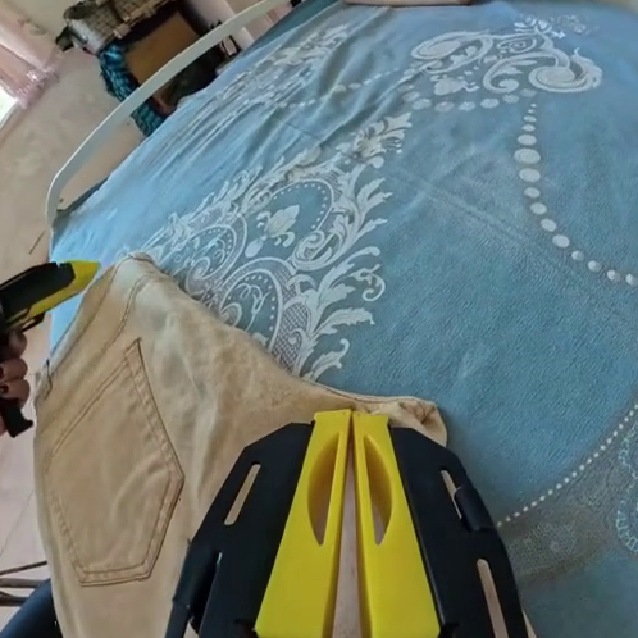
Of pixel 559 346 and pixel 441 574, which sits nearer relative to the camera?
pixel 441 574

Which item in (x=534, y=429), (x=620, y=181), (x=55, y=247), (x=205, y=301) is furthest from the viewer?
(x=55, y=247)

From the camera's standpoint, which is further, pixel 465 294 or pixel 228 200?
pixel 228 200

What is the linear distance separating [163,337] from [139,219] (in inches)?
11.52

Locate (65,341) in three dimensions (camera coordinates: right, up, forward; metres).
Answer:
(-0.256, -0.006, 0.322)

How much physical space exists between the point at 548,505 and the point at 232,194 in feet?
1.19

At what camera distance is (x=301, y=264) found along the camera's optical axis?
260 mm

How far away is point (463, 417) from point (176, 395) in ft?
0.55

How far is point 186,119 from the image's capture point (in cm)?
59.9

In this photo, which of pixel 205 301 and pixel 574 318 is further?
pixel 205 301

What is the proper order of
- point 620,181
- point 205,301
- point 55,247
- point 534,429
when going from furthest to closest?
point 55,247 → point 205,301 → point 620,181 → point 534,429

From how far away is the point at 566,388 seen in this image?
0.461ft

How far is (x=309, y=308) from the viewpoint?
0.771ft

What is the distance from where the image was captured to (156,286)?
0.27 meters

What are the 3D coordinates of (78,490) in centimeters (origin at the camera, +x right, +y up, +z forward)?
(-18.9, -11.6, 22.2)

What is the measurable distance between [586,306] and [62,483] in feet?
1.25

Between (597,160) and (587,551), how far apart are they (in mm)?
242

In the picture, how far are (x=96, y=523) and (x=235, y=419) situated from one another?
14.6 centimetres

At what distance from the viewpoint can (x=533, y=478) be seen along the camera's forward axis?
12.7cm

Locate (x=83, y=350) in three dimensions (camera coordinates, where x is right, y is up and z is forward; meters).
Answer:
(-0.215, -0.016, 0.297)

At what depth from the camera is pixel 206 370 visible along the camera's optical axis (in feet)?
0.66

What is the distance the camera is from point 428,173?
25.3cm

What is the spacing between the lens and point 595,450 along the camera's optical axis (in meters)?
0.12
